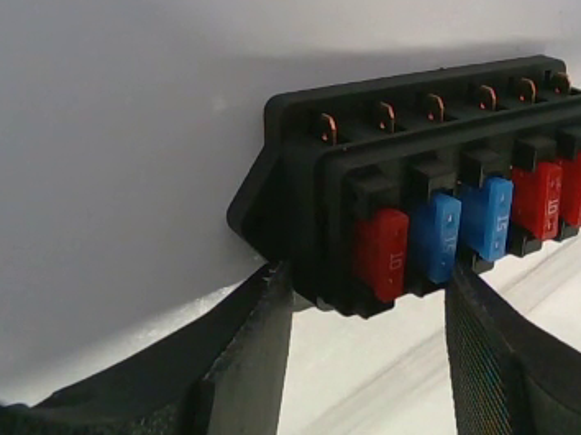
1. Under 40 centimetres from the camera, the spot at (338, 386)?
yes
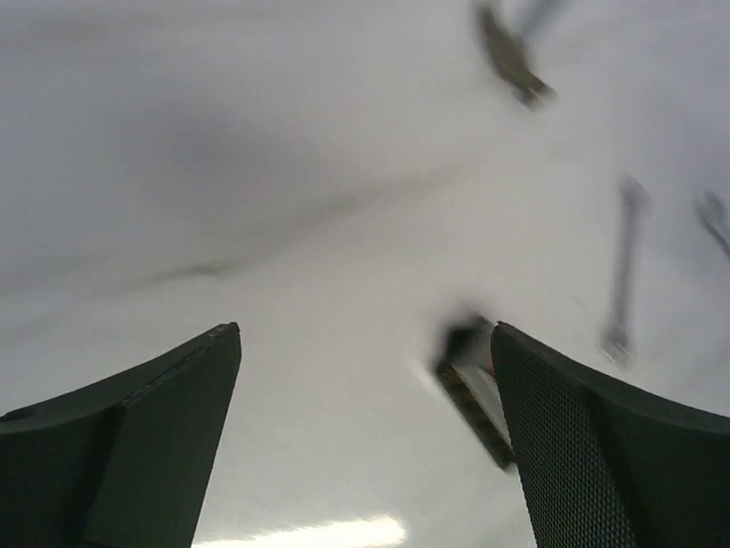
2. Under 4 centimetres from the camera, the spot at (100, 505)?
no
